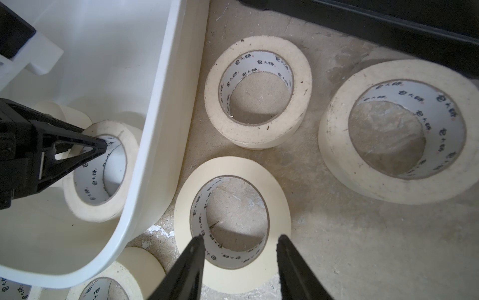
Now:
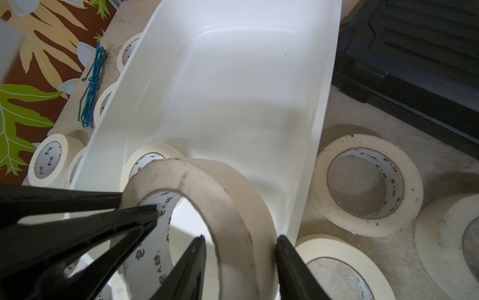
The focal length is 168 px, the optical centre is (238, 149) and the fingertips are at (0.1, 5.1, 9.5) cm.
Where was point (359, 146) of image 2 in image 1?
[249, 50]
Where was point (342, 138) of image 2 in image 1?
[232, 46]
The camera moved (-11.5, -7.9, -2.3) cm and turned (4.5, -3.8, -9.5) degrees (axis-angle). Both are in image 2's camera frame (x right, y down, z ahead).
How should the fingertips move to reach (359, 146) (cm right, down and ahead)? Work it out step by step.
In image 1: (249, 50)
Lens distortion: small
Corrected for the turn = (249, 50) rotated by (-4.5, 3.8, 9.5) degrees = (274, 70)
Disparity in x = 274 - 359 = -85 px
Pixels from centre = 274 - 238 = 36 px
Depth = (focal length * move right - pixels from centre * move ahead) / disparity = (168 * (-11.5) - 36 * (-2.3)) / (-85) = (-1932 - (-82.8)) / (-85) = -1849.2 / (-85) = 21.8 cm
Right of the camera = (x - centre x) * depth / focal length = (359 - 238) * 21.8 / 168 = 15.7 cm
Down from the camera = (y - centre y) * depth / focal length = (146 - 149) * 21.8 / 168 = -0.4 cm
Offset = (right, down, depth) - fingertips = (15.7, -0.4, 21.8) - (0.1, 5.1, 9.5) = (15.6, -5.5, 12.3) cm
Between the fingers? no
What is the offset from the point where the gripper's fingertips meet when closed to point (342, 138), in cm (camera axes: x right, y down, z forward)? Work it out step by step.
In image 1: (232, 46)
Lens distortion: small
Corrected for the turn = (232, 46) rotated by (-4.5, 3.8, 9.5) degrees = (258, 64)
Disparity in x = 258 - 342 = -84 px
Pixels from centre = 258 - 238 = 20 px
Depth = (focal length * move right - pixels from centre * move ahead) / disparity = (168 * (-11.5) - 20 * (-2.3)) / (-84) = (-1932 - (-46)) / (-84) = -1886 / (-84) = 22.5 cm
Right of the camera = (x - centre x) * depth / focal length = (342 - 238) * 22.5 / 168 = 13.9 cm
Down from the camera = (y - centre y) * depth / focal length = (138 - 149) * 22.5 / 168 = -1.5 cm
Offset = (right, down, depth) - fingertips = (13.9, -1.5, 22.5) - (0.1, 5.1, 9.5) = (13.8, -6.6, 13.0) cm
Between the fingers? no
